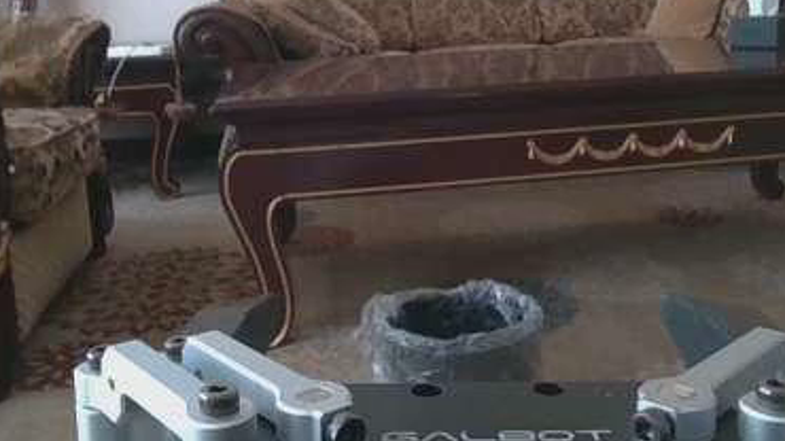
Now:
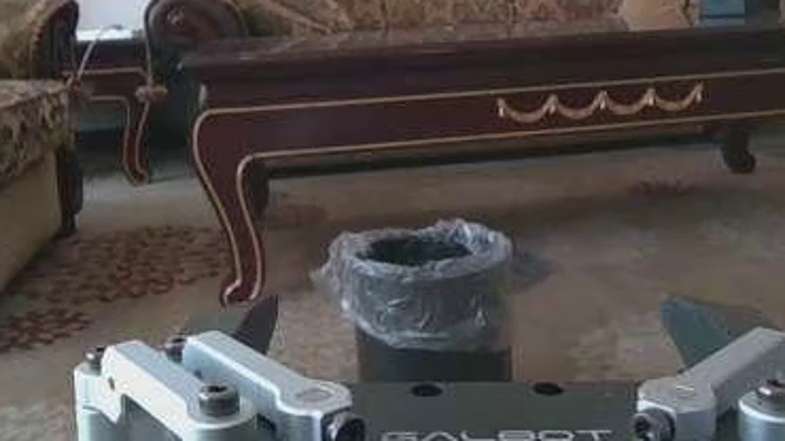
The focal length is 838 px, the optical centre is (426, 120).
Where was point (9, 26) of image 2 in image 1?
[42, 53]
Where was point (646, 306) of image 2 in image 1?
[673, 353]
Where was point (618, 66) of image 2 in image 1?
[649, 108]
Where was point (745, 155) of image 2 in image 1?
[775, 180]
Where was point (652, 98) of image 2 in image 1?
[683, 140]
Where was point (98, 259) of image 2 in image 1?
[128, 285]
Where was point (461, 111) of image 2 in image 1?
[490, 152]
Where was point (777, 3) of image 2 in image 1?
out of view
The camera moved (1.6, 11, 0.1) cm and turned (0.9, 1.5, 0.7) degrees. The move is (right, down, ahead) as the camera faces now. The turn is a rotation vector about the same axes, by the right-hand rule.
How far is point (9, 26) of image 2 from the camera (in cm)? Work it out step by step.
Same point in image 1: (42, 53)
Lens distortion: small
Corrected for the turn = (42, 53) rotated by (-0.9, -1.5, -0.7) degrees = (15, 70)
Disparity in y = 70 - 26 = 44 px
Pixels from centre = 70 - 120 = -50 px
Depth = (focal length · move down - pixels from centre · move ahead) / disparity = (838 · 11 - (-50) · 0.1) / 44 = (9218 - (-5)) / 44 = 9223 / 44 = 209.6 cm
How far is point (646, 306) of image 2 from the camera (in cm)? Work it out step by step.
Same point in image 1: (673, 353)
Lens distortion: small
Corrected for the turn = (673, 353) rotated by (-0.9, -1.5, -0.7) degrees = (653, 363)
Disparity in y = 363 - 306 = 57 px
Pixels from centre = 363 - 120 = 243 px
Depth = (focal length · move down - pixels from centre · move ahead) / disparity = (838 · 11 - 243 · 0.1) / 57 = (9218 - 24.3) / 57 = 9193.7 / 57 = 161.3 cm
